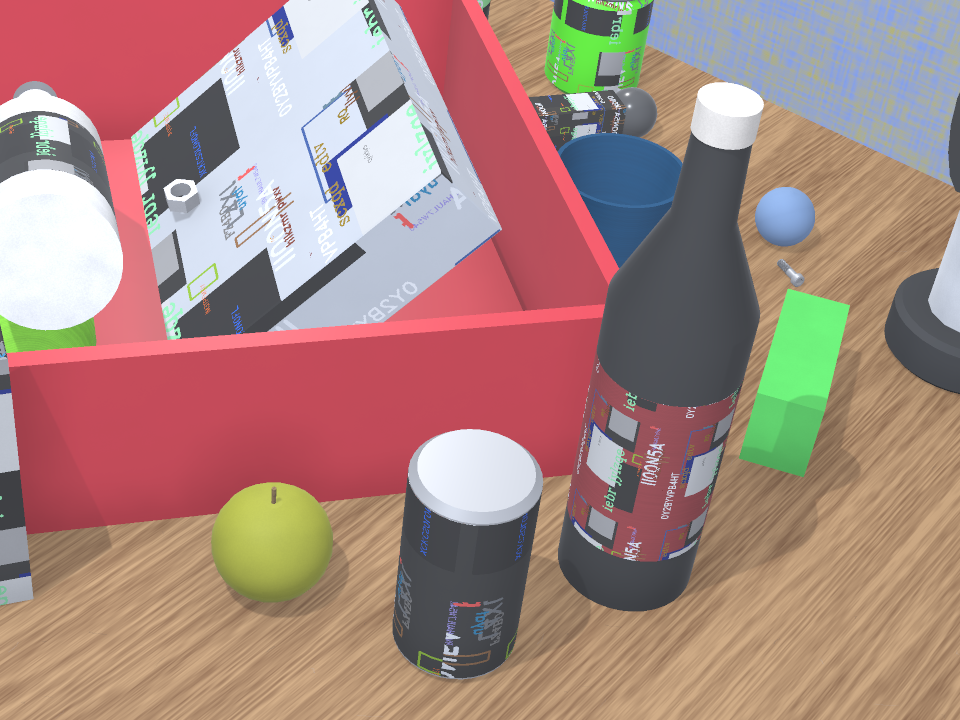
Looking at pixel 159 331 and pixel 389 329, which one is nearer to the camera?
pixel 389 329

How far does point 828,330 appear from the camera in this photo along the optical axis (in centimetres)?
101.7

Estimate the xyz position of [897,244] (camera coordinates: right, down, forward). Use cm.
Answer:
(30.8, -8.5, 119.7)

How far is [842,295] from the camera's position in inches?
44.87

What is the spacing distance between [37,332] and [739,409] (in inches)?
17.06

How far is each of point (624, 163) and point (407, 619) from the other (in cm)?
39.6

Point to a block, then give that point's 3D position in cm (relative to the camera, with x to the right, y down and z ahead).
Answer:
[795,383], at (18.9, 1.4, 97.3)

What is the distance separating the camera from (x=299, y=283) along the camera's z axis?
2.969ft

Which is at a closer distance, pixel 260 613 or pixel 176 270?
pixel 260 613

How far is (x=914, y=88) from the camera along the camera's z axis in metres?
1.352

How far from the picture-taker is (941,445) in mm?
1026

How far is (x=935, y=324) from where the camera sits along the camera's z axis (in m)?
1.065

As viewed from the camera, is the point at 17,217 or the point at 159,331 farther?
the point at 159,331

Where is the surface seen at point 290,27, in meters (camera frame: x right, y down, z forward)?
(-0.124, -0.218, 1.063)

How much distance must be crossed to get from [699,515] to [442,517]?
0.537ft

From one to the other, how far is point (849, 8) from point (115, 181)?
2.055 feet

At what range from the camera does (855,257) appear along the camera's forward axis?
1178 mm

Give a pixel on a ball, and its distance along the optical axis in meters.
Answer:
(638, 111), 1.244 meters

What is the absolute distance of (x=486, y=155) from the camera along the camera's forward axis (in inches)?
44.75
